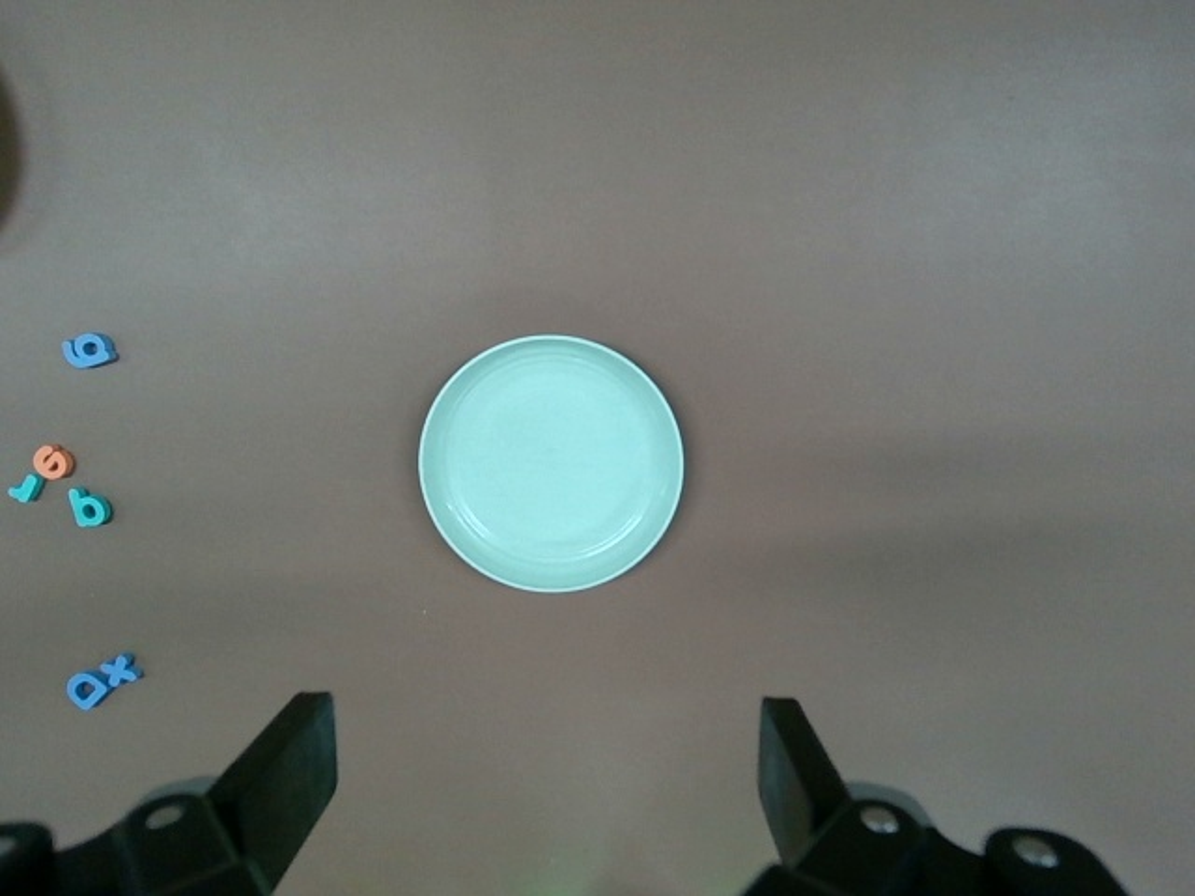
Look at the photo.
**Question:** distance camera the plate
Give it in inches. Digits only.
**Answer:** 22.1

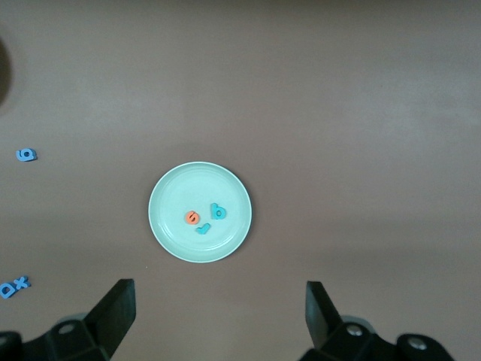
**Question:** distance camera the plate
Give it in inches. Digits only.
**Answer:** 22.8

